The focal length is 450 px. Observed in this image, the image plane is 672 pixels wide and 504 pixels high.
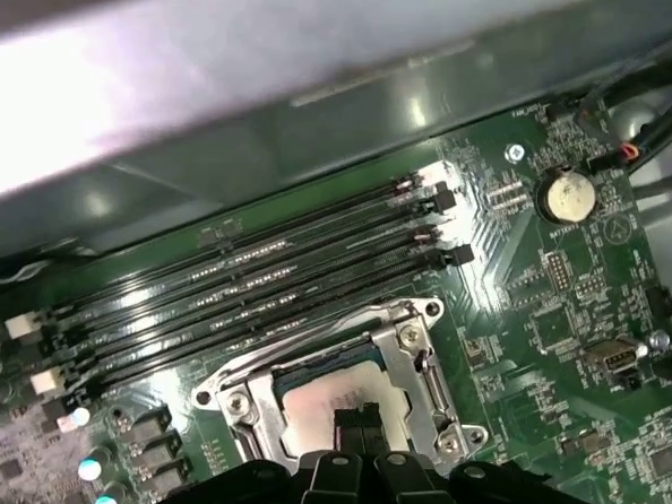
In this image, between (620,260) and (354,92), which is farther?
(620,260)

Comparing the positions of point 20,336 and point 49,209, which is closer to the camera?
point 49,209

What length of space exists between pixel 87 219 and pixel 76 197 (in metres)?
0.032

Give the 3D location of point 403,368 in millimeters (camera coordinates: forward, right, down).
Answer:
(170, 25, 44)

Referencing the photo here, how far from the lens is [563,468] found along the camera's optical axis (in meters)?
0.187

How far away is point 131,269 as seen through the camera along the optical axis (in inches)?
6.44

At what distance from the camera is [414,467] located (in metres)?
0.108

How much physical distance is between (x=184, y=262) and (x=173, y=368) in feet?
0.133

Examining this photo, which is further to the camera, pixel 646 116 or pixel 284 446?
pixel 646 116

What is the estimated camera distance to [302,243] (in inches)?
6.65

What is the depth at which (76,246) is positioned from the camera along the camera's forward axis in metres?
0.151

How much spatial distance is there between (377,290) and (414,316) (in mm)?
17

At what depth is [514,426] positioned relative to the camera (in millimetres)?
183

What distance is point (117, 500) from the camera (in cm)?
16.1

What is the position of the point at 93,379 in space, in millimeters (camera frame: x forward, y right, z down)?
(159, -87, 46)

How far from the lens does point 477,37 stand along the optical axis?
67mm

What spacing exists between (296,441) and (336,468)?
68 mm

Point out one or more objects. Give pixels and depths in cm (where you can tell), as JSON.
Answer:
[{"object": "thin wire lever", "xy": [313, 335]}, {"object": "cpu cover", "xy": [403, 371], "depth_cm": 17.0}]
